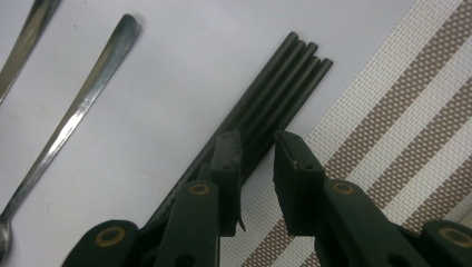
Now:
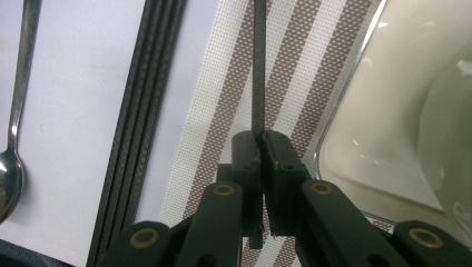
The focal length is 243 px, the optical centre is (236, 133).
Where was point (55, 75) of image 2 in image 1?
[86, 160]
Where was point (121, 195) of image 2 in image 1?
out of view
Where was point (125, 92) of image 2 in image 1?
[157, 207]
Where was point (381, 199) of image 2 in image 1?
out of view
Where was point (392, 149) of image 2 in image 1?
out of view
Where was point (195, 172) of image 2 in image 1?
out of view
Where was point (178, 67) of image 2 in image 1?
hidden
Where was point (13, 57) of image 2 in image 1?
[49, 129]
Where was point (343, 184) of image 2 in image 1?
out of view
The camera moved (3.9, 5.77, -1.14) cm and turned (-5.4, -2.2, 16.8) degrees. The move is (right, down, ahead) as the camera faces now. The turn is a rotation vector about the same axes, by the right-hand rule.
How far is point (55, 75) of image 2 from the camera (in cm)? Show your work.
Match in image 1: (86, 160)
Lens distortion: small
With the camera's turn undone = (86, 160) rotated by (5.4, 2.2, -16.8) degrees = (111, 176)
Parallax in y = 176 - 75 = 101 px
Pixels from centre = 176 - 133 = 43 px
Depth = (focal length * move down - pixels from centre * move ahead) / parallax = (243 * 5.77 - 43 * (-1.14)) / 101 = (1402.11 - (-49.02)) / 101 = 1451.13 / 101 = 14.4 cm
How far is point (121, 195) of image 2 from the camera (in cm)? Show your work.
Match in image 1: out of view, so can't triangulate
Depth ≈ 15.4 cm
